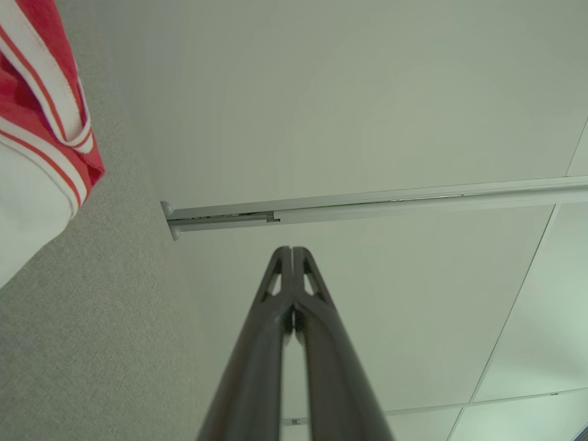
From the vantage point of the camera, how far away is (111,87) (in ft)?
1.025

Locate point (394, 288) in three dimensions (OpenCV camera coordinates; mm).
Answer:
(254, 172, 749)

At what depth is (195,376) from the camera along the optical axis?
0.409m

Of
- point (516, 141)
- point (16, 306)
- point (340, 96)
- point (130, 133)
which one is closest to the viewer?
point (16, 306)

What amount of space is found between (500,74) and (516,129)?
10.7cm

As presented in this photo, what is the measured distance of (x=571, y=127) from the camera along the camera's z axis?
1.782 feet

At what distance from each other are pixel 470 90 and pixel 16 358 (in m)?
0.644

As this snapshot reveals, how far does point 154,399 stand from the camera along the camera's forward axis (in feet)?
0.917

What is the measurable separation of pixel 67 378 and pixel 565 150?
811mm

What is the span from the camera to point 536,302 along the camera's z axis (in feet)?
2.573

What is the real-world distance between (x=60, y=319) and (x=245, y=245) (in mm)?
503

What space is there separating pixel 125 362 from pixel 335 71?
488mm

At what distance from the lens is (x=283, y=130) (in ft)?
1.744

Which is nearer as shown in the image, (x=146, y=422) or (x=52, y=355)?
(x=52, y=355)

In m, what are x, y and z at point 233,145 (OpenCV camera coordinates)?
(-0.108, -0.135, 0.554)

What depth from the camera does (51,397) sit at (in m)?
0.166

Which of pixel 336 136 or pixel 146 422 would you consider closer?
pixel 146 422

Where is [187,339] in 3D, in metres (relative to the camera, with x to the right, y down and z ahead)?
(-0.145, 0.163, 0.403)

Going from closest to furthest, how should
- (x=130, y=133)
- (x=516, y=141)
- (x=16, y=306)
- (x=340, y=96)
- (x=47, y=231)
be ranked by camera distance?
1. (x=16, y=306)
2. (x=47, y=231)
3. (x=130, y=133)
4. (x=340, y=96)
5. (x=516, y=141)

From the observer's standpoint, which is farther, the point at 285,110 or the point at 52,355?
the point at 285,110

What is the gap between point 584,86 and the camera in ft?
1.672

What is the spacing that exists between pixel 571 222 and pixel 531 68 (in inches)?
15.83

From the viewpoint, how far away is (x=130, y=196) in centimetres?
30.7
